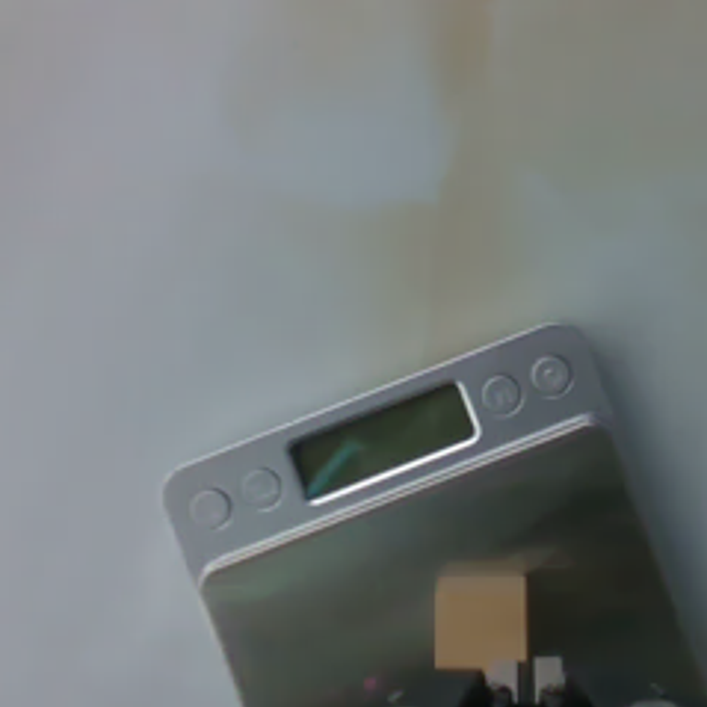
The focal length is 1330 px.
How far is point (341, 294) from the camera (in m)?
0.32
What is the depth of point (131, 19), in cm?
31.7
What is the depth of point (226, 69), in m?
0.32
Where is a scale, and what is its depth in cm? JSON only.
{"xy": [454, 477], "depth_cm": 30.3}
